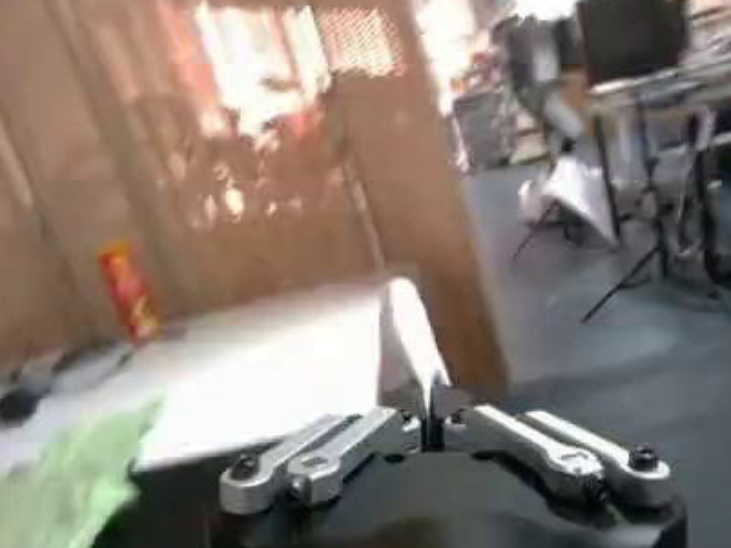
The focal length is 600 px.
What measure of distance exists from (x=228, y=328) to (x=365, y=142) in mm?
453

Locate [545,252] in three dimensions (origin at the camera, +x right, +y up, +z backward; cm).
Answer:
(105.8, 12.9, -346.9)

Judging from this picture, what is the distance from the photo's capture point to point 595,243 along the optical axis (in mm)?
3328

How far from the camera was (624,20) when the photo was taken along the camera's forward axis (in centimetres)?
206.1

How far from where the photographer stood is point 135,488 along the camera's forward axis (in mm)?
714

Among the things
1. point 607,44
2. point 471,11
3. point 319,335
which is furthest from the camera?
point 471,11

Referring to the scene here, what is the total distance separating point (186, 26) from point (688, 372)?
112.2cm

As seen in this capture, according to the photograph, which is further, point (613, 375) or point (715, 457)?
point (613, 375)

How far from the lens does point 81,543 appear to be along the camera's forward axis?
2.037 feet

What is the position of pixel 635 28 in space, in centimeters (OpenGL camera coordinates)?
(95.9, 87.5, -205.4)

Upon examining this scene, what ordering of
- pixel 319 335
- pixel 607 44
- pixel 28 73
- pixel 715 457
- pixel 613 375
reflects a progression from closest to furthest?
pixel 715 457 → pixel 613 375 → pixel 319 335 → pixel 28 73 → pixel 607 44

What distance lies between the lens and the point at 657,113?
89.20 inches

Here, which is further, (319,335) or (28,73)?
(28,73)

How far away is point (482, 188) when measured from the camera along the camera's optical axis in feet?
18.28

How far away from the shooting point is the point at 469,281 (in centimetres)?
111.4

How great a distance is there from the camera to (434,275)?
117.1 cm

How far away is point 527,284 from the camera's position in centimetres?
307.8

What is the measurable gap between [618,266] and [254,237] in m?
2.18

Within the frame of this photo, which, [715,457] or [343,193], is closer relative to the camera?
[715,457]

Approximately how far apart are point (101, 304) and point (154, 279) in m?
0.14

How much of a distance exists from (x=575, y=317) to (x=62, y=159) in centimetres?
203.6

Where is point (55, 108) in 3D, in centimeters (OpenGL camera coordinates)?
(-68.1, 36.7, -134.5)

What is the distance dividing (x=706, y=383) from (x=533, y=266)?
2.82 metres
